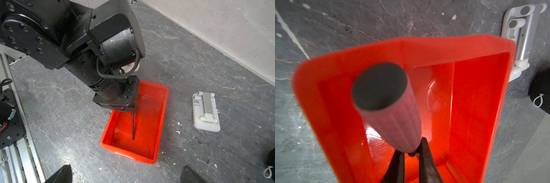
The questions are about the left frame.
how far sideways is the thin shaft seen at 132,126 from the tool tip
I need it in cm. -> right: 1.9 cm
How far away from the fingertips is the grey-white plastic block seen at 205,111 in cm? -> 32.3 cm
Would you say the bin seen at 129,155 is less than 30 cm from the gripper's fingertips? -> yes
